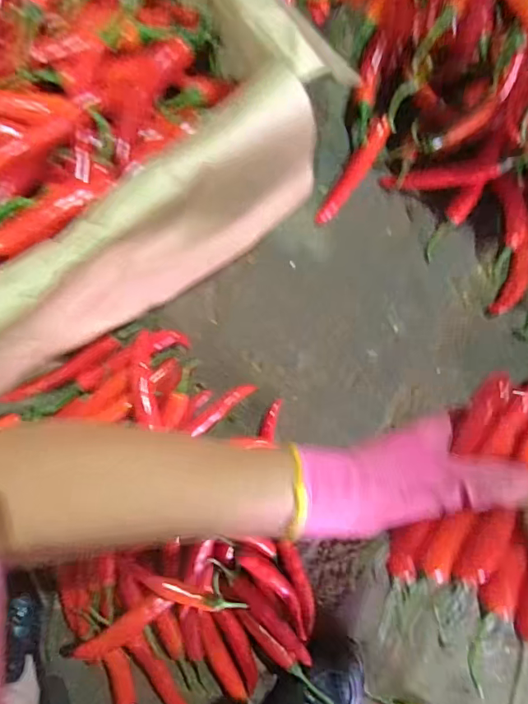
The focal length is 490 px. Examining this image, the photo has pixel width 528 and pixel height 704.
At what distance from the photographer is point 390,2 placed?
549 mm

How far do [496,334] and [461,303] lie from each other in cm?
5.5

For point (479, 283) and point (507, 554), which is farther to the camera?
point (479, 283)

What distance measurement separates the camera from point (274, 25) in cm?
34.9

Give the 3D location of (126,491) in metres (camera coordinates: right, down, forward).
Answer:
(-0.070, 0.071, 0.252)

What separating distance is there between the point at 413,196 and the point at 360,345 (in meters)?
0.180

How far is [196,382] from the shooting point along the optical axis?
0.565m

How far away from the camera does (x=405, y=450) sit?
1.012 ft

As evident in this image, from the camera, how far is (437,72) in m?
0.549

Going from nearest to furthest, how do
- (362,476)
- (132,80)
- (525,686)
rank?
(362,476), (132,80), (525,686)

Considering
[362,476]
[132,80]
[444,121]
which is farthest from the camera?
[444,121]

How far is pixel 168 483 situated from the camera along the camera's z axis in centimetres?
26.3

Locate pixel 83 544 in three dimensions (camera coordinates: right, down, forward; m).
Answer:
(-0.087, 0.093, 0.238)

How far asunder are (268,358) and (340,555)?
24.7cm

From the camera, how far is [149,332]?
55.1cm

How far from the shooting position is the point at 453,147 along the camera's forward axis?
0.526 m

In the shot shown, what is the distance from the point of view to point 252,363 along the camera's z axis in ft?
1.876

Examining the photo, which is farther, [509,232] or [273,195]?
[509,232]

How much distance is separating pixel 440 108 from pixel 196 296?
0.336 m

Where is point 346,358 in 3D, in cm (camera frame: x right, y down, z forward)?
(9.6, 0.7, 56.8)

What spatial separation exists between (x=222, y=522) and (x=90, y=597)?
366 mm

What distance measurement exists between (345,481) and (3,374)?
35.9 centimetres

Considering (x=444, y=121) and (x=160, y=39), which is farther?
(x=444, y=121)
